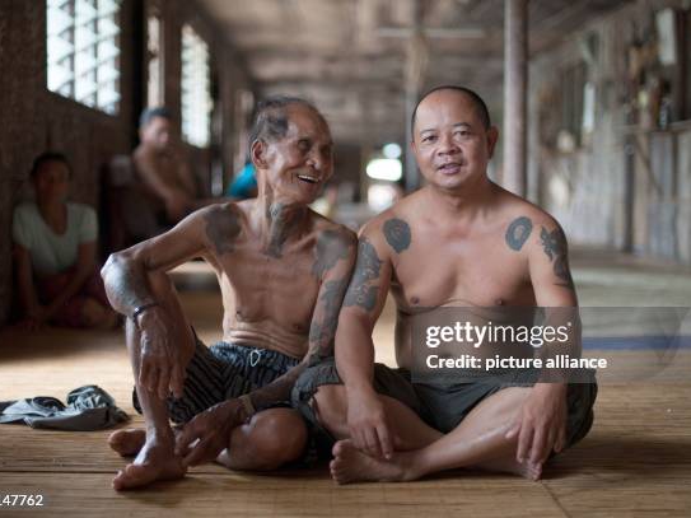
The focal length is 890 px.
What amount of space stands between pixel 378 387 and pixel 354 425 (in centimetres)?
19

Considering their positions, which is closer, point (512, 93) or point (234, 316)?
point (234, 316)

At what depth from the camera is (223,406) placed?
2571mm

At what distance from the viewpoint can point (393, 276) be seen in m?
2.81

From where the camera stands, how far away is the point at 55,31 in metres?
6.75

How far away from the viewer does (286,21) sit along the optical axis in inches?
513

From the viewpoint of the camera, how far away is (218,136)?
1490 cm

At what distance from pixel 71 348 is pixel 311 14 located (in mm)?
8717

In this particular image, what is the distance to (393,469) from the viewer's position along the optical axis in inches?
98.1

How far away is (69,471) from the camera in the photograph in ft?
8.40

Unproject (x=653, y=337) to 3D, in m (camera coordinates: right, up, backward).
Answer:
(1.68, -0.43, -4.84)

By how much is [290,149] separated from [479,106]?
0.59m

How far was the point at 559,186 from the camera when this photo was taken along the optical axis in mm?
14956

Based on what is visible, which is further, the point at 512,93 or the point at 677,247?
the point at 677,247

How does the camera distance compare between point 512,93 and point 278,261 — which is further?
point 512,93

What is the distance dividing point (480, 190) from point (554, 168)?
508 inches

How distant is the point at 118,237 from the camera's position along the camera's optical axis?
23.0 ft

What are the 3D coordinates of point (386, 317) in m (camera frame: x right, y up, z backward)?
(0.27, -0.39, -5.98)

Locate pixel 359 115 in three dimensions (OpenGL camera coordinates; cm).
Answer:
(43, 442, -2725)

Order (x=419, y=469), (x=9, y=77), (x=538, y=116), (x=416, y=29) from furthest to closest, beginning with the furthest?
(x=538, y=116) → (x=416, y=29) → (x=9, y=77) → (x=419, y=469)

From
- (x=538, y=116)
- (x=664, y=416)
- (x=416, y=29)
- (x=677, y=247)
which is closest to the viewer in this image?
(x=664, y=416)

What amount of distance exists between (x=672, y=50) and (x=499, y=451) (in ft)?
25.8

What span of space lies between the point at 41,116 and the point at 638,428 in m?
4.32
